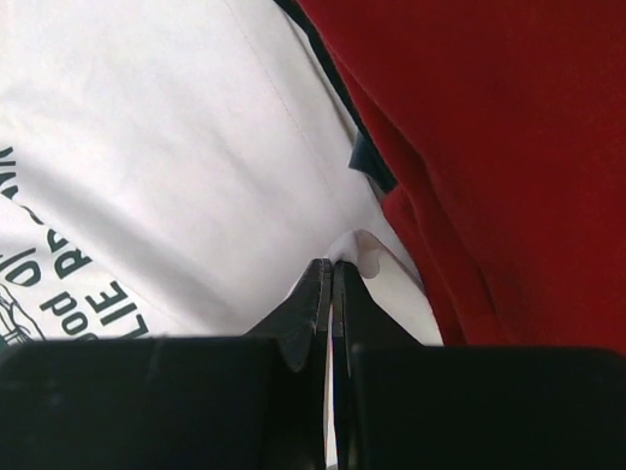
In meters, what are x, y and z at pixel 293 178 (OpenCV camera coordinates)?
(-0.008, -0.026, 0.212)

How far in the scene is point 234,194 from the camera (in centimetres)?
22.5

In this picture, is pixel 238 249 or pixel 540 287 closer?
pixel 540 287

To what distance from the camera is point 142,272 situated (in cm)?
25.7

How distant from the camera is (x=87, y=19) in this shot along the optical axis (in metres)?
0.230

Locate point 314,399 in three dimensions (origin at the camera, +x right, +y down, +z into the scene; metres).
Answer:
(0.000, 0.021, 0.060)

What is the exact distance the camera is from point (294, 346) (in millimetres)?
81

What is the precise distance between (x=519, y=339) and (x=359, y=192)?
9.9cm

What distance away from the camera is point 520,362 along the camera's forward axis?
3.3cm

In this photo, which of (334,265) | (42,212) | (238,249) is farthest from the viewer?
(42,212)

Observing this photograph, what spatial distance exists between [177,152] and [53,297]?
0.428ft

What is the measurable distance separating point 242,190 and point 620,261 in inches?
6.33

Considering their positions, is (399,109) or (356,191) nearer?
(399,109)

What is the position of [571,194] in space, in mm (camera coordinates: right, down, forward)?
(59, -9, 104)

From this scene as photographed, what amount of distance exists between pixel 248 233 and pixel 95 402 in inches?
7.72

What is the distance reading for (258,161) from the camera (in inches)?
8.52

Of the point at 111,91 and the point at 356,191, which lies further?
the point at 111,91

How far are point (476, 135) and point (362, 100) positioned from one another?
0.031 meters

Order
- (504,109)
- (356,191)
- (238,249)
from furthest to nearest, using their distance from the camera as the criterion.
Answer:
(238,249), (356,191), (504,109)

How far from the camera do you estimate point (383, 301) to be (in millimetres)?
205

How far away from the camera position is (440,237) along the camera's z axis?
126 millimetres

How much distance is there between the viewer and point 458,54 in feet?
0.340

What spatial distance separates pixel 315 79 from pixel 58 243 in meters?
0.179
